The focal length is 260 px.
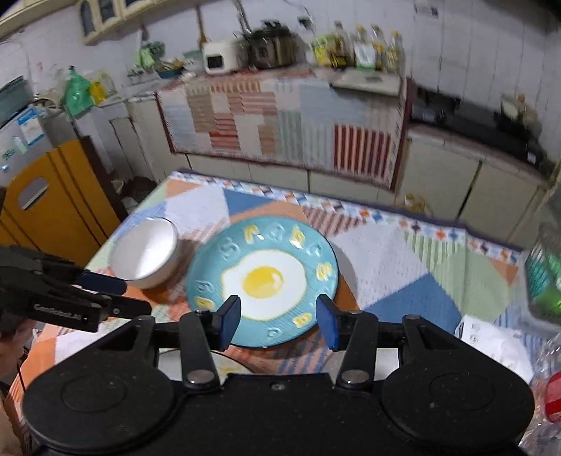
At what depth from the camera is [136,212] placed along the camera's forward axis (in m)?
0.498

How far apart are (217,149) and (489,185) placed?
1.402 m

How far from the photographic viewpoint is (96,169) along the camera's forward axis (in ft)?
1.700

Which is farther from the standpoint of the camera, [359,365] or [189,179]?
[189,179]

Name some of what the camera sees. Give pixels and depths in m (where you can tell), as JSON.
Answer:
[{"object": "white tissue pack", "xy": [491, 344], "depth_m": 0.190}, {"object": "yellow door", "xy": [46, 203]}]

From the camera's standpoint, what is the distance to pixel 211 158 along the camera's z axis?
1.476m

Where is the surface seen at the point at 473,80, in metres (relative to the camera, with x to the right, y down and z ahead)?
(0.978, -0.810, 0.826)

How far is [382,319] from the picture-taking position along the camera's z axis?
0.963 feet

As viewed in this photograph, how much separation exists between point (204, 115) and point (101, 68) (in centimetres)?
144.4

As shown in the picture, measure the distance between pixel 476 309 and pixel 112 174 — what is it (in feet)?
8.856

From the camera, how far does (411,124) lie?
88.6 centimetres

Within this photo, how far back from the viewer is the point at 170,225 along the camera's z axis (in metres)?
0.365

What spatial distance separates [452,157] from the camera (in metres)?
0.844

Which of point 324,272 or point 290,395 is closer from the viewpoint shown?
point 290,395

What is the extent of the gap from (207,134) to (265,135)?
0.371 meters

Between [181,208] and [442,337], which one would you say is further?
[181,208]

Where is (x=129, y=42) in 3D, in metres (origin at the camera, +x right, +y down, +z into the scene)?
(-1.227, -1.683, 1.436)

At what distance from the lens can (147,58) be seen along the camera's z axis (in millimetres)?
1389
